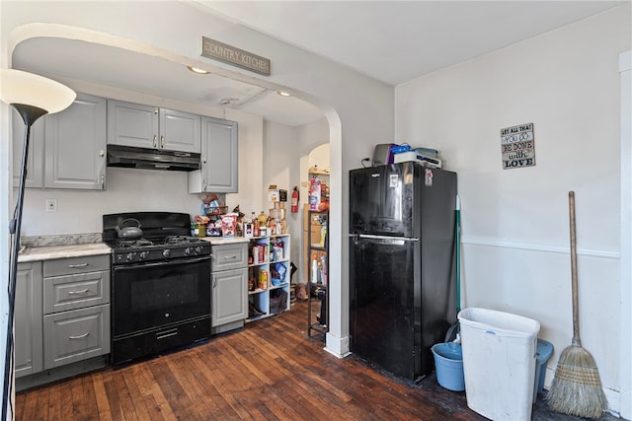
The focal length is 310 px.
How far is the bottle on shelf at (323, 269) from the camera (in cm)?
303.3
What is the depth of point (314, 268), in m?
3.12
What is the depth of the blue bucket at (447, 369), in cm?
211.5
